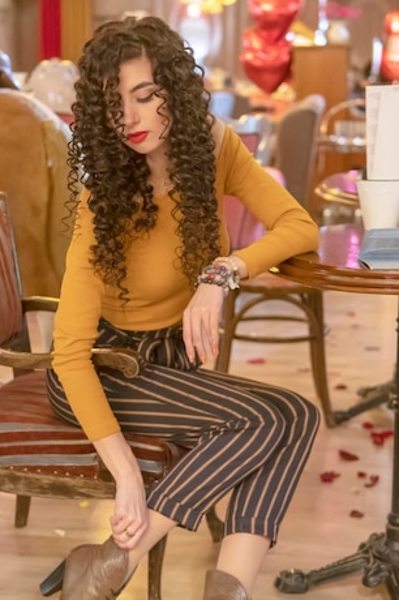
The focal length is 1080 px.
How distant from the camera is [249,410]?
79.7 inches

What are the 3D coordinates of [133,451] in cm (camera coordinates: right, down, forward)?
(-13, 29, 207)

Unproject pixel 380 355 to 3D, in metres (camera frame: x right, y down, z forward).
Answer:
(0.75, 0.23, 4.48)

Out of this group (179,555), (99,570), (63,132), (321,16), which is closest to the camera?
(99,570)

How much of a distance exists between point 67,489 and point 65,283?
1.43 ft

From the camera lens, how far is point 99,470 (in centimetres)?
211

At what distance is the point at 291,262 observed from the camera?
6.91 feet

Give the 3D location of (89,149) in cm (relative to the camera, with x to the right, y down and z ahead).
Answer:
(-20, -28, 198)

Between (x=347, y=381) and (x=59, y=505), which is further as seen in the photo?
(x=347, y=381)

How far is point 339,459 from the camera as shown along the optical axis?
10.8 ft

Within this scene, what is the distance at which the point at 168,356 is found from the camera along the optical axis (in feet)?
7.02

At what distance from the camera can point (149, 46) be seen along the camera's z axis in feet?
6.29

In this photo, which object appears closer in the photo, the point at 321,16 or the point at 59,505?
the point at 59,505

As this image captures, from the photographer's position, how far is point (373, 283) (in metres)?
1.92

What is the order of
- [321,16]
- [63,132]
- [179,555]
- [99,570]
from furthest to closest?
[321,16]
[63,132]
[179,555]
[99,570]

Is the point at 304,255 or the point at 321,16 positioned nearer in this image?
the point at 304,255

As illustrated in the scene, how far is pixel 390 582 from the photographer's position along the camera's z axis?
7.70 ft

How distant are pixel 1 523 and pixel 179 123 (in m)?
1.31

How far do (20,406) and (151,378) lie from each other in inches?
13.0

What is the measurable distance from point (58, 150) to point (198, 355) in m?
2.17

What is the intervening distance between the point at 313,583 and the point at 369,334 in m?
2.56

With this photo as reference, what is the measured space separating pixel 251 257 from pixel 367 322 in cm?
316

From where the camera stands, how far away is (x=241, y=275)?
2030 mm
